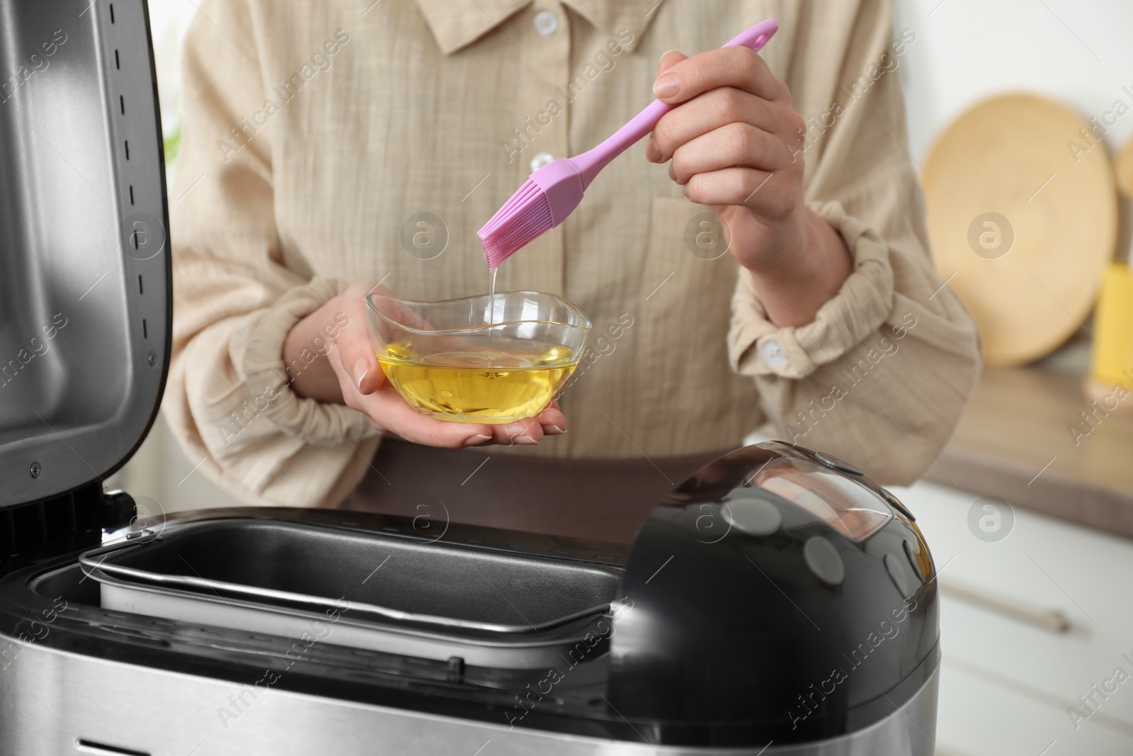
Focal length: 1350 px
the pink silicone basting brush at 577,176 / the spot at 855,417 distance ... 32 centimeters
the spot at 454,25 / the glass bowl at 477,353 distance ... 29 centimeters
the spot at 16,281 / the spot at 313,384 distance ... 24 centimeters
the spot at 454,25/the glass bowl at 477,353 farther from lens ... the spot at 454,25
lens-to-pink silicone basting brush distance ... 64 centimeters
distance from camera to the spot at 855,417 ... 87 centimeters
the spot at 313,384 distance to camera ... 83 centimeters
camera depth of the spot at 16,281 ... 62 centimeters
